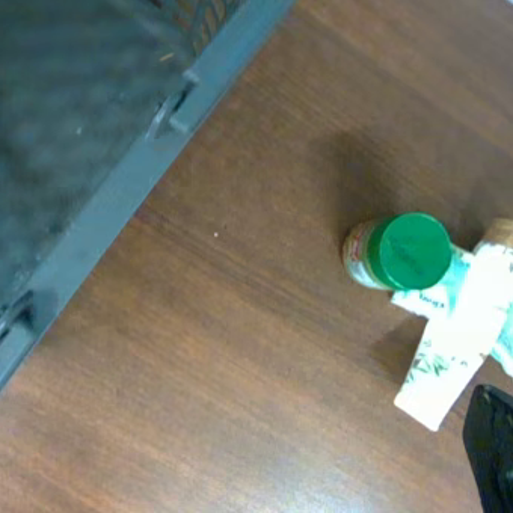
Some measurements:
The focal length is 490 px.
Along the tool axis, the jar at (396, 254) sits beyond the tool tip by 28.9 centimeters.
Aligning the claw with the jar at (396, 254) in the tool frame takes 13.9 centimeters right and 11.5 centimeters down.
